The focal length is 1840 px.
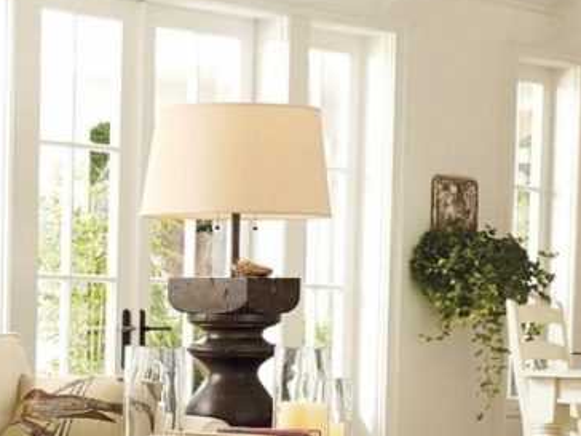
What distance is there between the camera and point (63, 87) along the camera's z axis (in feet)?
24.6

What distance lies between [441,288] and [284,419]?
15.7ft

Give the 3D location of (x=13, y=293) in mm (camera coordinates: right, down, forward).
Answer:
(-1077, 291, 7112)

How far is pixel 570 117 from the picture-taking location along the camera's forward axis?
9.66m

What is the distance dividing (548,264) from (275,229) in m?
1.91

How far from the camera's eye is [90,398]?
5.52 m

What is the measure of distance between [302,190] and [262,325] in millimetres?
378

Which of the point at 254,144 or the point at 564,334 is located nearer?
the point at 254,144

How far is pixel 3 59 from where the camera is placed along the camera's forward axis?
7138 millimetres

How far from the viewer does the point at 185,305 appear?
4702mm

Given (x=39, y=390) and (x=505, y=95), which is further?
(x=505, y=95)

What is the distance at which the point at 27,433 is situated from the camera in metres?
5.43

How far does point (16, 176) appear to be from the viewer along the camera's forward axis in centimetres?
715

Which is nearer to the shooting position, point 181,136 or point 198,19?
point 181,136

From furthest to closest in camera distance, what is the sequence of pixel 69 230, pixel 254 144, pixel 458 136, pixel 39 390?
pixel 458 136
pixel 69 230
pixel 39 390
pixel 254 144

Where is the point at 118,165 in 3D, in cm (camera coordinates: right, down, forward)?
(-72, -22, 770)

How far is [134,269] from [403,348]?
1575 mm

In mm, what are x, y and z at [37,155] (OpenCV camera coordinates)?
(-998, -247, 7241)

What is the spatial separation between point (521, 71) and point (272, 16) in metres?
1.79

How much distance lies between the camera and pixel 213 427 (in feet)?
13.9

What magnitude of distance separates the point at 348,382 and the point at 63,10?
150 inches

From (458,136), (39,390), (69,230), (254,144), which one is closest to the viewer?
(254,144)

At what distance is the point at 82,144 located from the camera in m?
7.57
